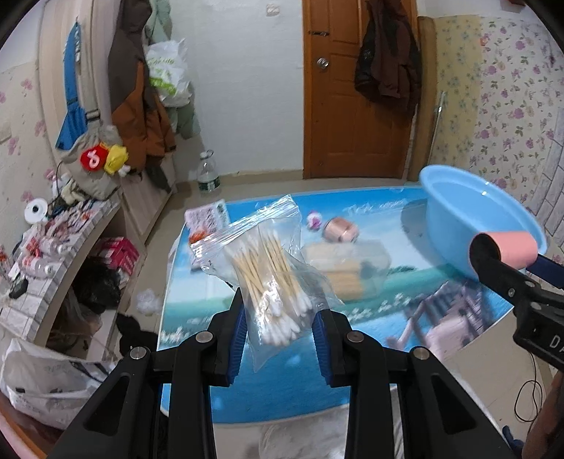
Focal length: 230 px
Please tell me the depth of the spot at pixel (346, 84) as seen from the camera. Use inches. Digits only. 50.2
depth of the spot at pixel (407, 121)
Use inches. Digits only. 56.6
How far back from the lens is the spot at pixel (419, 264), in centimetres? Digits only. 26.7
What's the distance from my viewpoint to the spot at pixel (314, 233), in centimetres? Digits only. 33.1
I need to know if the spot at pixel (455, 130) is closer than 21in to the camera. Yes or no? No
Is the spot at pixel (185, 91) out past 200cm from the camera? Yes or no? No
